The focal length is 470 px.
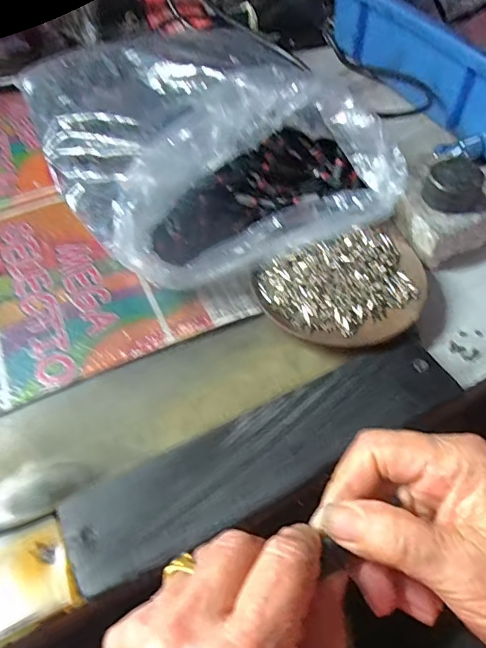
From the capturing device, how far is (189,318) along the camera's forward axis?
31.3 cm

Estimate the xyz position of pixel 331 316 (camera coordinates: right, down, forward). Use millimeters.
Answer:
(57, -5, 302)

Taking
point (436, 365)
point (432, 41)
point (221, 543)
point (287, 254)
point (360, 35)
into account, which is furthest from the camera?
point (360, 35)

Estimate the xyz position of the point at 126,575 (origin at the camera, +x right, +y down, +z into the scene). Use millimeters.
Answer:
(-55, 118, 221)

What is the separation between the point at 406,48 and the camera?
1.425 ft

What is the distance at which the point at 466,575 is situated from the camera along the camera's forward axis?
16.9 centimetres

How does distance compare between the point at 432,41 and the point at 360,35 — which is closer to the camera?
the point at 432,41

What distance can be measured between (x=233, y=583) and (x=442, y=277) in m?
0.261

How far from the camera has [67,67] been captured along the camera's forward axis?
416 millimetres

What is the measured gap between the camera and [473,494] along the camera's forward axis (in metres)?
0.184

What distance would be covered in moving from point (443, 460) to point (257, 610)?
0.095 meters

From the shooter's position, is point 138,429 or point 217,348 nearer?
point 138,429

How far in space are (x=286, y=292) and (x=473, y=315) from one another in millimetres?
128

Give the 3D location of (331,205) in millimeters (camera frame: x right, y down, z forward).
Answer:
(64, -86, 342)

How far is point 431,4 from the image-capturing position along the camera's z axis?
1.642 ft

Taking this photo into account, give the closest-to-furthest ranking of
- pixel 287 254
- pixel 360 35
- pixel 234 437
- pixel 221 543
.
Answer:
pixel 221 543 → pixel 234 437 → pixel 287 254 → pixel 360 35

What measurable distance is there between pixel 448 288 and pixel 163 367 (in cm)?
20.6

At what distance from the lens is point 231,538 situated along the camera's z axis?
0.178 m

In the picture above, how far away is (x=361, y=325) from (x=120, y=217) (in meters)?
0.170

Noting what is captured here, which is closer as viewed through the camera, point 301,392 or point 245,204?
point 301,392

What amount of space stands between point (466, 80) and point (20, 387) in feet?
1.352

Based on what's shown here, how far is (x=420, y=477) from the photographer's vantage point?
0.195 metres

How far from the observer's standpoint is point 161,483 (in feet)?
0.807
